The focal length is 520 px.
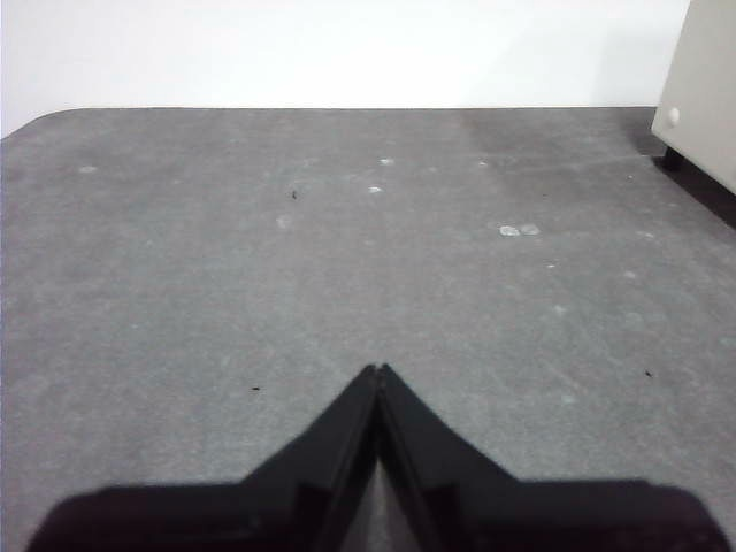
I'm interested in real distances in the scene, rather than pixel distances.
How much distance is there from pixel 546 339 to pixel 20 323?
0.321 m

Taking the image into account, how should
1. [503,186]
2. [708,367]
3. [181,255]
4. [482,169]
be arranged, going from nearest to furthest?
1. [708,367]
2. [181,255]
3. [503,186]
4. [482,169]

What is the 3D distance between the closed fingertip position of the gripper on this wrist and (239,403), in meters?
0.169

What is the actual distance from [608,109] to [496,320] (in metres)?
0.512

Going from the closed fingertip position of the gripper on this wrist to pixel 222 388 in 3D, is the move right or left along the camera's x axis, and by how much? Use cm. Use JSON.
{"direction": "left", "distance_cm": 8.3}

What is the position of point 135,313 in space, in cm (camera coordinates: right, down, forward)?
(-15.2, 2.3, 33.0)

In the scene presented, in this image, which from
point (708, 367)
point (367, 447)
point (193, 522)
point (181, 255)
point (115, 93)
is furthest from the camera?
point (115, 93)

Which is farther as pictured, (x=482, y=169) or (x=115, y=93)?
(x=115, y=93)

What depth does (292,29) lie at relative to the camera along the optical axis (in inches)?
25.25

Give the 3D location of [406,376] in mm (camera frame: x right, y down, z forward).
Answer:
(17, 56, 291)

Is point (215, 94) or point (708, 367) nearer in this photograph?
point (708, 367)

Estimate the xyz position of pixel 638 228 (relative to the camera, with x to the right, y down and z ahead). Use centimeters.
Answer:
(21.8, -4.0, 43.7)

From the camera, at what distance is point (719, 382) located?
29.2cm

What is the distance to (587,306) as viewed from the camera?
0.346 m

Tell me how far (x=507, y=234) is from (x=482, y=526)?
0.391 meters

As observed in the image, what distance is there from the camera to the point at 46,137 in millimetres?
583

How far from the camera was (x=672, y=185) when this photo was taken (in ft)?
1.660

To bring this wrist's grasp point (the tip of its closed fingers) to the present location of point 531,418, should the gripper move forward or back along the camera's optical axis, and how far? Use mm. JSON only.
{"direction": "forward", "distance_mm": 145}

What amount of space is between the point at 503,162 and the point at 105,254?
38.6 centimetres

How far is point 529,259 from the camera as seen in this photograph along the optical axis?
0.394m

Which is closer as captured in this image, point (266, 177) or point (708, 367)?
point (708, 367)

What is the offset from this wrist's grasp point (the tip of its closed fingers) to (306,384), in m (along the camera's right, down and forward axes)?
(-0.039, 0.029, 0.160)

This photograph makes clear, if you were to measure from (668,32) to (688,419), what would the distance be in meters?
0.599

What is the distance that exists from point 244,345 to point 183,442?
0.231ft

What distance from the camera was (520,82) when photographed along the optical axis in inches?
27.47

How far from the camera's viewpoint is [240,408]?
268mm

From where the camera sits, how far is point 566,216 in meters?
0.451
